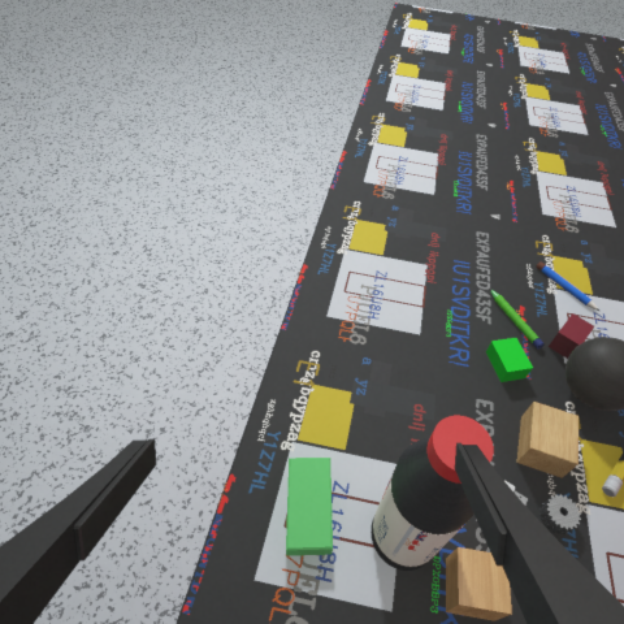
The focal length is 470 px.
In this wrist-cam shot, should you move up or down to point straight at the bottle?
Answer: Down
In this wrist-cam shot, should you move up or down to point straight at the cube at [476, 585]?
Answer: Down
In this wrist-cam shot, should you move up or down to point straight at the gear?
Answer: Down
